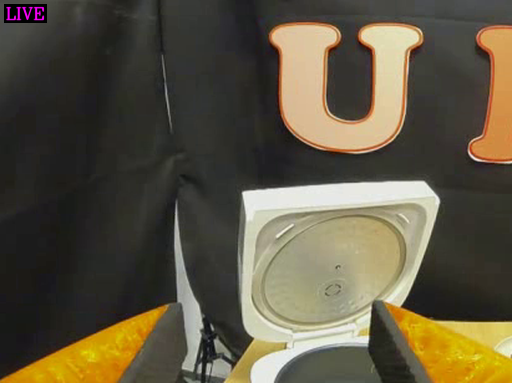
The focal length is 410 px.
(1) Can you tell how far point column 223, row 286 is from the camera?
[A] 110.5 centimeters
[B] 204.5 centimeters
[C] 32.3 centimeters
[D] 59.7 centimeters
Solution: [A]
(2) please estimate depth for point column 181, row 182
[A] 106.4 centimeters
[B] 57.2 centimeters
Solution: [A]
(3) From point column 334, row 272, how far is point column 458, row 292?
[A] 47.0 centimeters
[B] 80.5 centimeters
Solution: [A]
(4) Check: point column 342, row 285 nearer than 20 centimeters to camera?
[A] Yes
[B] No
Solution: [B]
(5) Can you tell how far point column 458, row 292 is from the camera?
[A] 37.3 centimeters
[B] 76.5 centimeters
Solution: [B]
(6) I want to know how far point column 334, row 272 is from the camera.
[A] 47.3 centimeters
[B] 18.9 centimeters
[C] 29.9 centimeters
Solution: [A]
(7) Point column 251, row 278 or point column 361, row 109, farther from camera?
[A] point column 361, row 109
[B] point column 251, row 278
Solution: [A]
